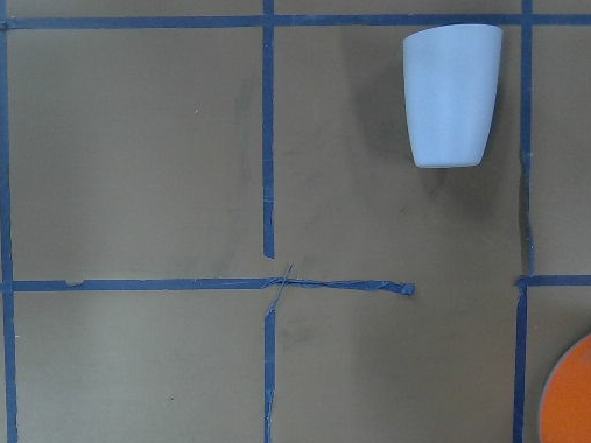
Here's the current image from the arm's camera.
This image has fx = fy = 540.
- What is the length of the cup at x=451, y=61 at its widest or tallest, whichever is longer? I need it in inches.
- 4 inches
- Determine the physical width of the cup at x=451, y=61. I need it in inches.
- 3 inches
